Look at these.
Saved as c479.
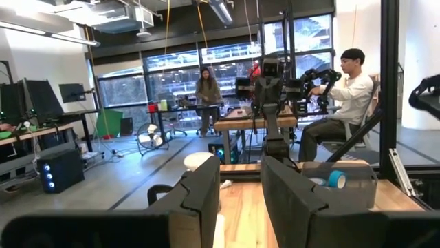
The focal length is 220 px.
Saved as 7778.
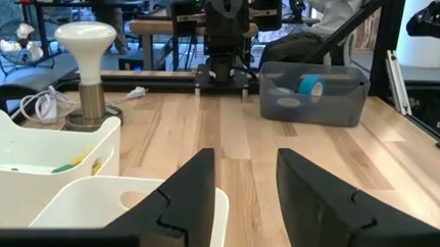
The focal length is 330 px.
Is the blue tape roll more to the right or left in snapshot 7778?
Right.
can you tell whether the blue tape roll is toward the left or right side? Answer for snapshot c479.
Right.
